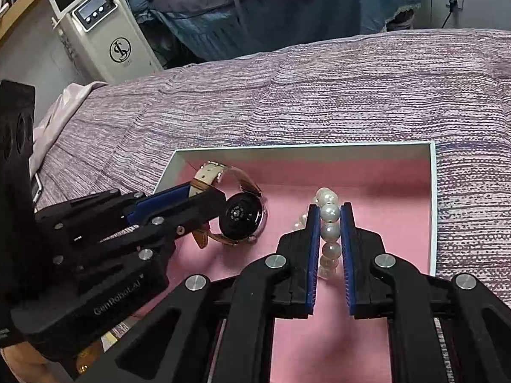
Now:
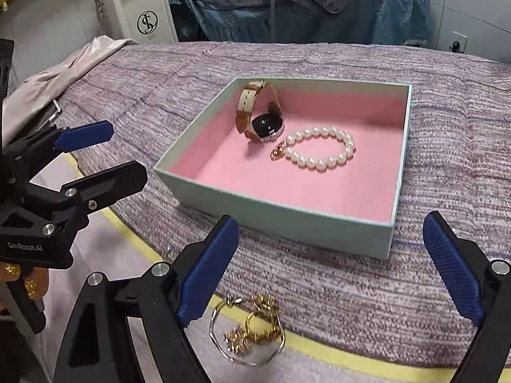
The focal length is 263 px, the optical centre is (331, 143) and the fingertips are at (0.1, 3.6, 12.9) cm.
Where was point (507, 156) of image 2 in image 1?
out of view
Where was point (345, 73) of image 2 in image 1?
[327, 96]
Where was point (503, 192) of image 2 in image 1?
out of view
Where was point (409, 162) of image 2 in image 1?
[438, 261]
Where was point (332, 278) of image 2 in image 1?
out of view
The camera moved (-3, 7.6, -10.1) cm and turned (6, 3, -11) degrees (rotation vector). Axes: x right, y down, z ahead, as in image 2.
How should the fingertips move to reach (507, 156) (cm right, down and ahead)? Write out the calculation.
Match in image 1: out of view, so can't triangulate
Depth by eye ≈ 21.3 cm
Right of the camera ≈ 17.1 cm
Down from the camera ≈ 1.2 cm
Offset = (right, down, depth) − fingertips = (17.1, 1.2, 21.3) − (0.1, 3.6, 12.9) = (17.0, -2.4, 8.4) cm
Between the fingers? no
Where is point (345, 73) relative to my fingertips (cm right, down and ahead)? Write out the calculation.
Match in image 1: (327, 96)
Lens distortion: small
Corrected for the turn = (327, 96) rotated by (-6, -3, 11) degrees = (320, 123)
Shift in y = 123 − 73 = 50 px
Pixels from centre = 123 − 143 = -20 px
Depth = (focal length × move down − pixels from centre × move ahead) / shift = (263 × 7.6 − (-20) × (-10.1)) / 50 = (1998.8 − 202) / 50 = 1796.8 / 50 = 35.9 cm
Right of the camera ≈ 2.0 cm
Down from the camera ≈ -9.8 cm
Offset = (right, down, depth) − fingertips = (2.0, -9.8, 35.9) − (0.1, 3.6, 12.9) = (1.9, -13.4, 23.0) cm
Between the fingers? no
